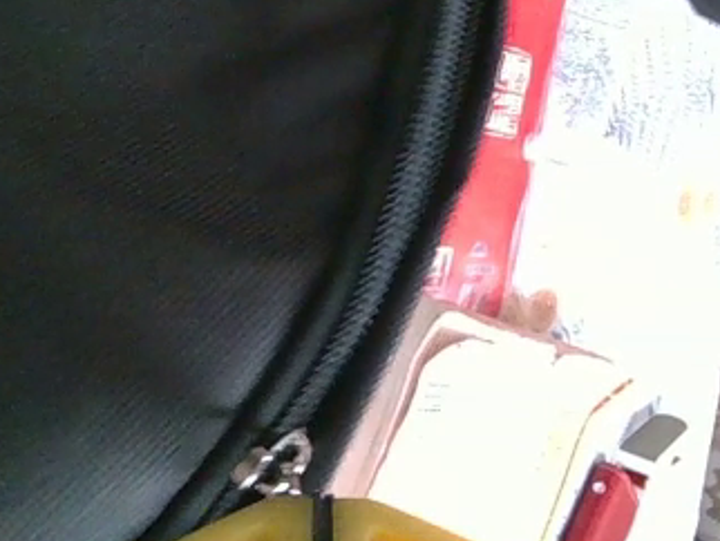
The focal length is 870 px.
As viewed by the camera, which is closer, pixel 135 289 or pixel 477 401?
pixel 135 289

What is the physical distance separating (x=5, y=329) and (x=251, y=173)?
0.041 m

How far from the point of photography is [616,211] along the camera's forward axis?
487mm

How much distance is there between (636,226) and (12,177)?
0.450 metres

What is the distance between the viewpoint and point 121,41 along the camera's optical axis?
0.121m

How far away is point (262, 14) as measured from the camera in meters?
0.132

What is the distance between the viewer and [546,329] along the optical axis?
1.491 ft

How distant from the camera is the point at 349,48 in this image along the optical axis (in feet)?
0.451

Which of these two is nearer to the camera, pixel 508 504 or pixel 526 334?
pixel 526 334

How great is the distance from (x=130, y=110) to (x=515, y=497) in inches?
13.51

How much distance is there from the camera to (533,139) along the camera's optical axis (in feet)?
1.280

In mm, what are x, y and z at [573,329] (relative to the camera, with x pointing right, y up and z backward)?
(114, -31, -479)

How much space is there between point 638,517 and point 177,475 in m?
0.556

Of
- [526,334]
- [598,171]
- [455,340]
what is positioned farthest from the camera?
[598,171]

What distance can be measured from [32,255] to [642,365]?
504mm

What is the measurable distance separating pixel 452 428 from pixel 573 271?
0.481 feet

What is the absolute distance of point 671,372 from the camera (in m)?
0.608

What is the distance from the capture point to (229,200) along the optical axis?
0.409 feet

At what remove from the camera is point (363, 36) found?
0.455 ft

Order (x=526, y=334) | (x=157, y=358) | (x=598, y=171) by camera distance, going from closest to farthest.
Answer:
1. (x=157, y=358)
2. (x=526, y=334)
3. (x=598, y=171)

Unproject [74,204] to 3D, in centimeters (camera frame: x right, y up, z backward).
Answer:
(-3.9, 0.9, -11.6)

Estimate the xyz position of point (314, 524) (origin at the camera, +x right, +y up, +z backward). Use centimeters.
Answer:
(-0.4, -2.4, -8.3)

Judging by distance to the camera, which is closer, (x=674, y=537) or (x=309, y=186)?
(x=309, y=186)
